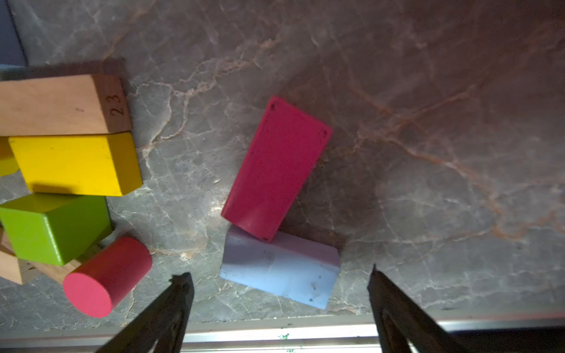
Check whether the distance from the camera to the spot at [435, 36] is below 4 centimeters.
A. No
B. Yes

A

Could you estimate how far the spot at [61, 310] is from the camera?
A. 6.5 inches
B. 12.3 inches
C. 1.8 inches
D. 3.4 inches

A

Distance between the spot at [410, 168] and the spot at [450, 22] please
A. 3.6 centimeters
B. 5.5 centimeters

B

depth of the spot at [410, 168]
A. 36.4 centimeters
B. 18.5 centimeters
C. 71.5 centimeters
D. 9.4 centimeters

D

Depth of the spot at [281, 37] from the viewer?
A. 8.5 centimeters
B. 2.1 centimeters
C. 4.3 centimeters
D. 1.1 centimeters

A

